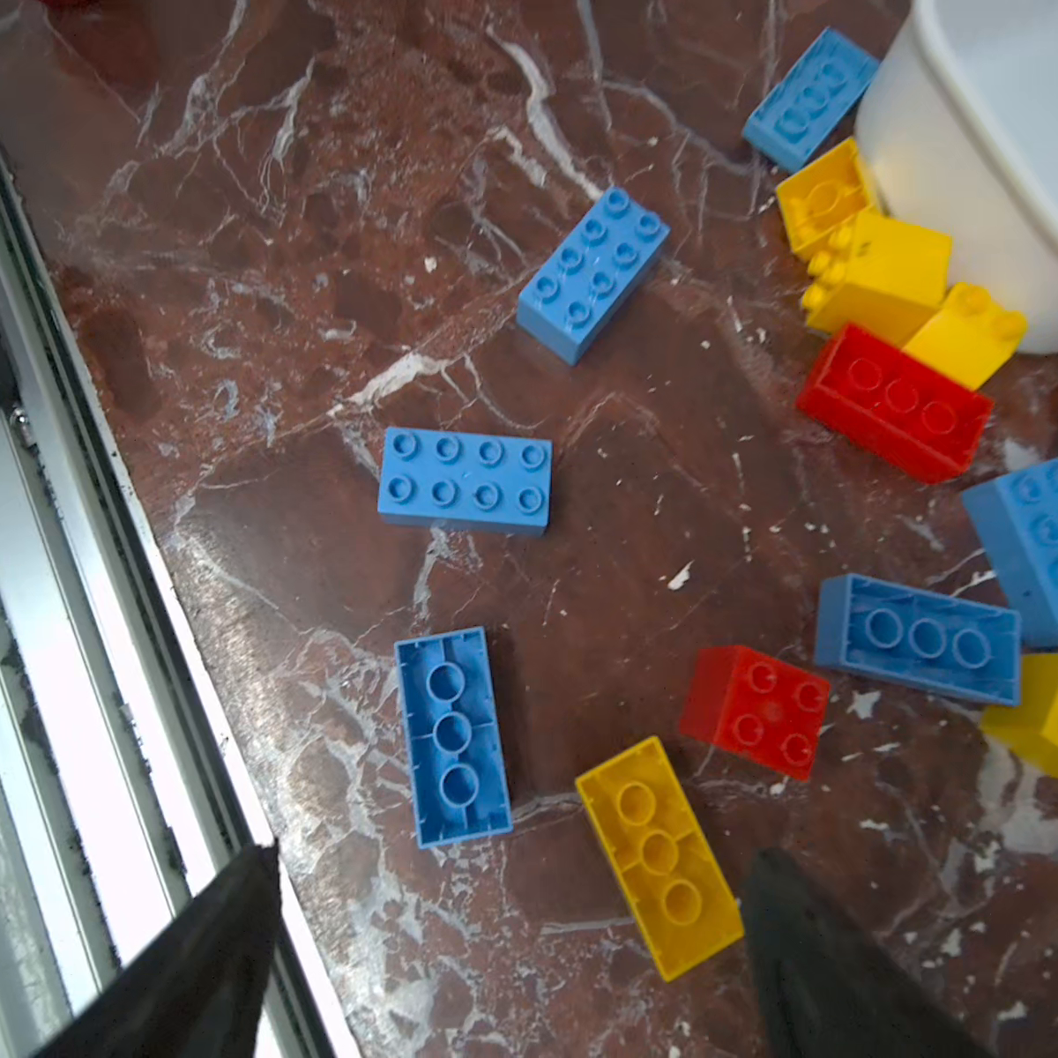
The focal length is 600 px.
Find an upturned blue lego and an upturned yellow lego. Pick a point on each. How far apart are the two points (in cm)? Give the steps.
Upturned blue lego: at (452, 736), depth ≈ 21.1 cm
Upturned yellow lego: at (656, 856), depth ≈ 20.2 cm
Gap across the image ≈ 7.8 cm
Depth gap = 21.1 - 20.2 = 0.9 cm
Straight-line distance = √(gap across the image² + depth gap²) = √(7.8² + 0.9²) = 7.9 cm
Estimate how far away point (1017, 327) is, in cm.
23.1
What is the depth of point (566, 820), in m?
0.221
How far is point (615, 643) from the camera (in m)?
0.234
